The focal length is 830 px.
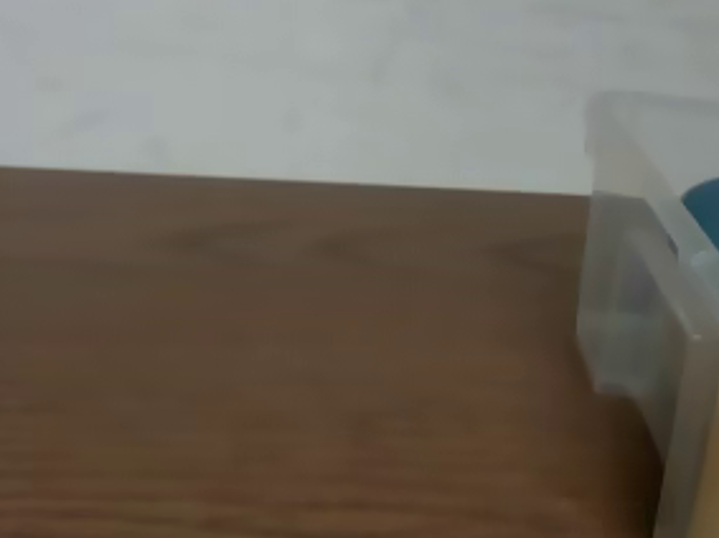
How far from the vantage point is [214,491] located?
0.348 meters

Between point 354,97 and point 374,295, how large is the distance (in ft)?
0.566

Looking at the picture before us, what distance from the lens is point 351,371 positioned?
1.394 ft

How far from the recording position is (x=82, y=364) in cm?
42.2

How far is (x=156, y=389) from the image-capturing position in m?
0.406

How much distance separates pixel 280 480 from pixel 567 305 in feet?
0.732

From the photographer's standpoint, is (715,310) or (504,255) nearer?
(715,310)

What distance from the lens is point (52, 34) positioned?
22.63 inches

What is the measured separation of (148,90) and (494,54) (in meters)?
0.234

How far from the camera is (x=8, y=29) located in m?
0.574

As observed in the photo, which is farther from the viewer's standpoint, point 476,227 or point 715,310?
point 476,227

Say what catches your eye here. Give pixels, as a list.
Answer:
- container (636, 229)

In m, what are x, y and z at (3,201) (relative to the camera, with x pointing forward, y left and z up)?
(0.568, 0.215, 0.041)

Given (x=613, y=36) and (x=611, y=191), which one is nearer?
(x=611, y=191)

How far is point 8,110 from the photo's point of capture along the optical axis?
0.598 m

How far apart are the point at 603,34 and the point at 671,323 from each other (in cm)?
32.9

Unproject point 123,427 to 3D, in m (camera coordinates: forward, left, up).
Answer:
(0.382, 0.099, -0.069)

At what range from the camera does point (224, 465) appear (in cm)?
36.2
